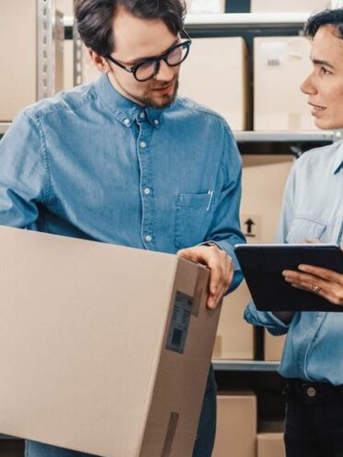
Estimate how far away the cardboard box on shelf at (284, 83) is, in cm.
310.7
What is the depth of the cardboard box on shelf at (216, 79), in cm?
308.4
